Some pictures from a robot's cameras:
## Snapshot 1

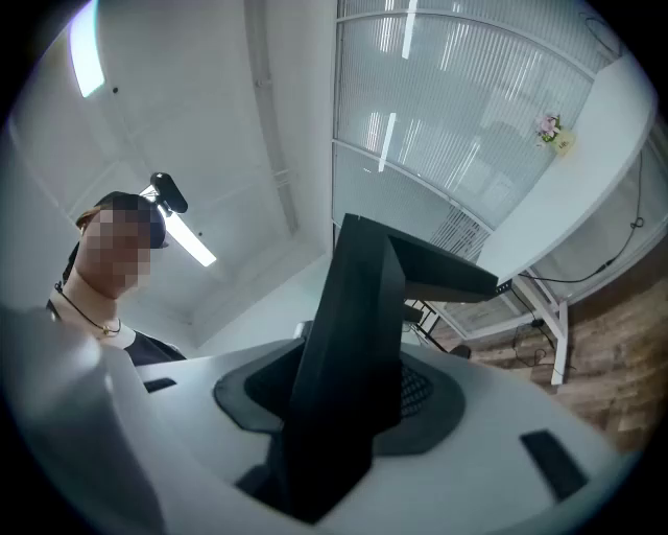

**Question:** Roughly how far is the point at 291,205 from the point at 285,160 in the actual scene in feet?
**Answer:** 2.9

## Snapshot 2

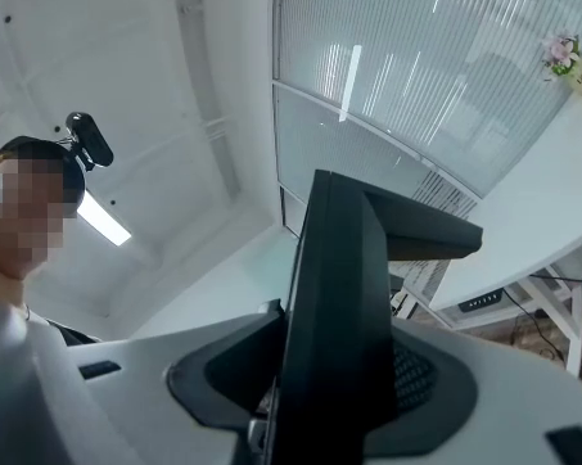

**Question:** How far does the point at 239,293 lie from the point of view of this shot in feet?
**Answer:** 8.0

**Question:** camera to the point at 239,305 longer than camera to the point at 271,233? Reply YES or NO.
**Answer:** NO

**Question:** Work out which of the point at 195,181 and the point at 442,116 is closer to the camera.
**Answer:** point at 442,116

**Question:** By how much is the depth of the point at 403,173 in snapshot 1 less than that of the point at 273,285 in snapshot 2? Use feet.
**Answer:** 4.6

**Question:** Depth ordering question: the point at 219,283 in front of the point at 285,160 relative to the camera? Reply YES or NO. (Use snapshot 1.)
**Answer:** NO

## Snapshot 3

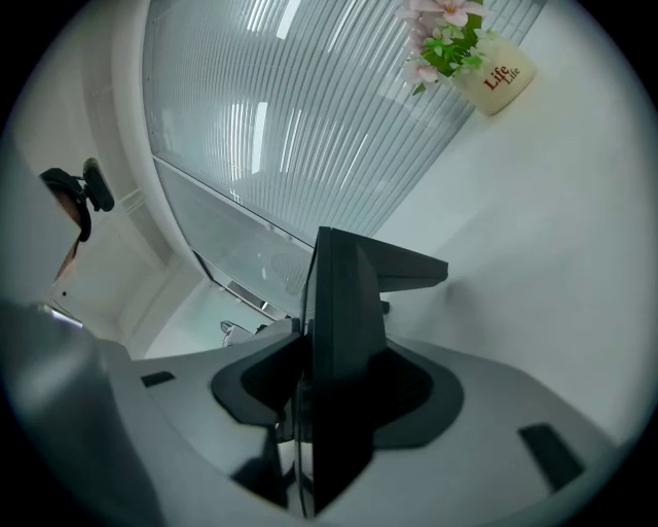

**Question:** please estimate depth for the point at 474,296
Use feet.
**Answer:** 0.3

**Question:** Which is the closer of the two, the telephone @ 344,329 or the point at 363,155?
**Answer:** telephone @ 344,329

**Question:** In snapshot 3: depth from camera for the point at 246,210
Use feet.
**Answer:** 2.0

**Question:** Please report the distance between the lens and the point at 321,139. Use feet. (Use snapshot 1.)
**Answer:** 4.5

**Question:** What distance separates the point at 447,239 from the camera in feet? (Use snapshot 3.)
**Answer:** 0.5

